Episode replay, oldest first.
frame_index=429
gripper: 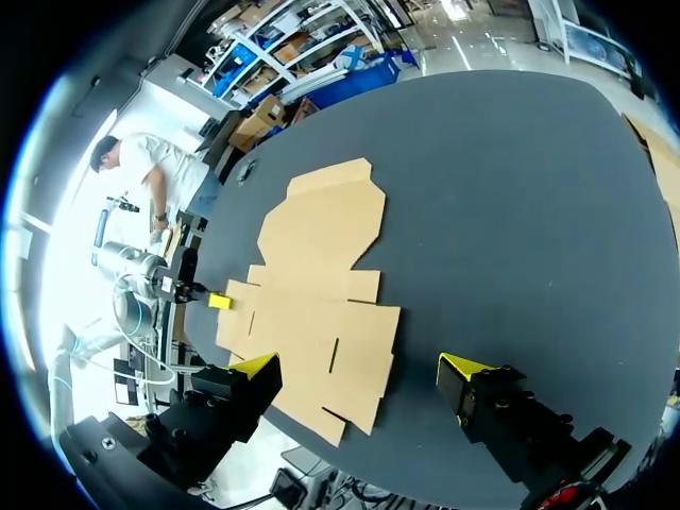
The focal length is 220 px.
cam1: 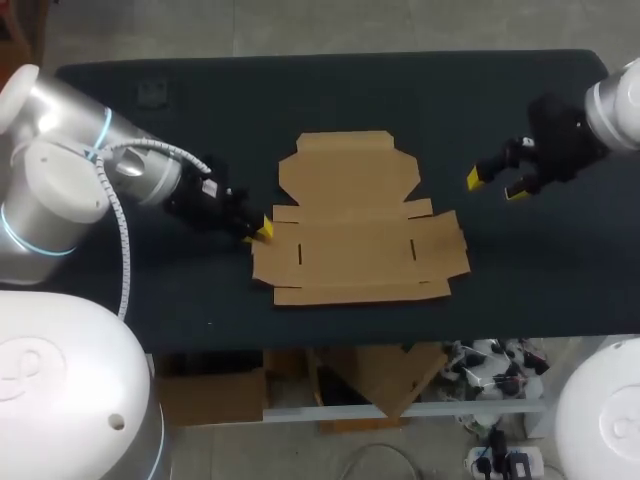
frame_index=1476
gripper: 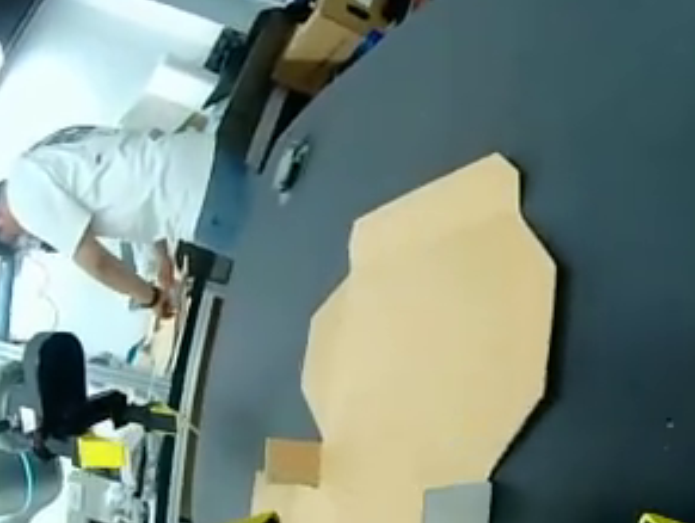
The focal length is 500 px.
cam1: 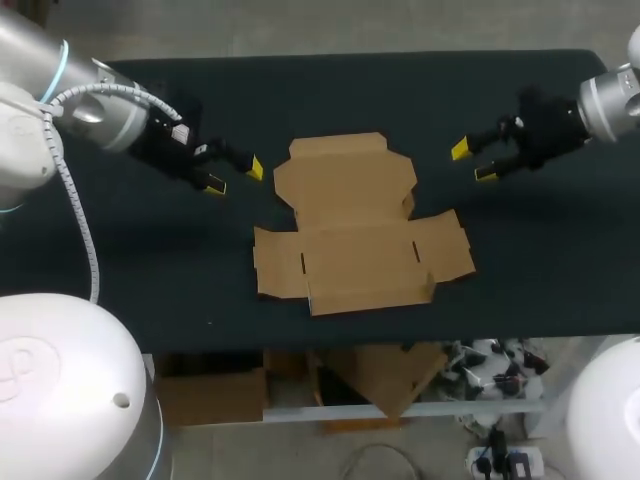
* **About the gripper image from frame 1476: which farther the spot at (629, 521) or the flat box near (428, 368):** the flat box near (428, 368)
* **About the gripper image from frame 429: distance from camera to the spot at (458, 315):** 19.9 centimeters
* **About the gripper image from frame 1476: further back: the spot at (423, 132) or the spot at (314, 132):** the spot at (314, 132)
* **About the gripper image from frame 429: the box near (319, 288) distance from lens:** 30.0 centimeters
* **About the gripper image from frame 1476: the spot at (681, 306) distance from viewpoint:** 16.0 centimeters
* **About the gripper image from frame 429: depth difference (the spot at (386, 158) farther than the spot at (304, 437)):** 5.8 centimeters
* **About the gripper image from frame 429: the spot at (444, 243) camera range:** 22.6 centimeters
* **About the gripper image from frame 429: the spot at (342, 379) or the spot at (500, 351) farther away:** the spot at (342, 379)
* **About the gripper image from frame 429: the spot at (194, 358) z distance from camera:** 159.0 centimeters
